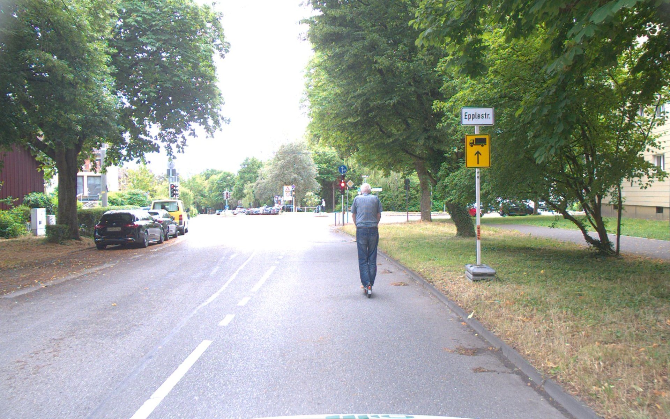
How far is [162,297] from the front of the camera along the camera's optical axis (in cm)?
945

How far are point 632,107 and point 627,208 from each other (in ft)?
9.46

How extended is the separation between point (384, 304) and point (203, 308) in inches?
108

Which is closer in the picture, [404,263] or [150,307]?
[150,307]

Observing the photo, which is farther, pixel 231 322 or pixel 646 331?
pixel 231 322

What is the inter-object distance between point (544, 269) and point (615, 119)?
345 centimetres

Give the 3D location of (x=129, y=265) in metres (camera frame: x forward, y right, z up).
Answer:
(14.87, -5.57, -1.49)

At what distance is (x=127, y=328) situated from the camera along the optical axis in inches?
277

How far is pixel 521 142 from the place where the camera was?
38.8 ft

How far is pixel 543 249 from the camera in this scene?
15716 millimetres

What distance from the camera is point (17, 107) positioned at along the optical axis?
13.8 metres

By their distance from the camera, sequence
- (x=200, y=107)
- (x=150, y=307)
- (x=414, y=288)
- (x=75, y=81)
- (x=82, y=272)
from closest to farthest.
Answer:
(x=150, y=307) < (x=414, y=288) < (x=75, y=81) < (x=82, y=272) < (x=200, y=107)

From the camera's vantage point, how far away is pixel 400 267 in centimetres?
1468

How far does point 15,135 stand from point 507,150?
11.7 meters

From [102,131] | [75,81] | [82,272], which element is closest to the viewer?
[75,81]

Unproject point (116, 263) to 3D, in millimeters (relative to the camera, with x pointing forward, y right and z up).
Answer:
(15340, -6106, -1493)

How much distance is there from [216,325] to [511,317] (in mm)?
3702

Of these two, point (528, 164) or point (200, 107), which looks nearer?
point (528, 164)

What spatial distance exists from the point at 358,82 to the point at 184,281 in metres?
9.79

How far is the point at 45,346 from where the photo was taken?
20.5 ft

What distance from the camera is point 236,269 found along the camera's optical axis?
13808 millimetres

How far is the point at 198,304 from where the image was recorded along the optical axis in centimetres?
882

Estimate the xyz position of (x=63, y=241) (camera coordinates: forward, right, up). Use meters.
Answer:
(21.60, -10.62, -1.28)
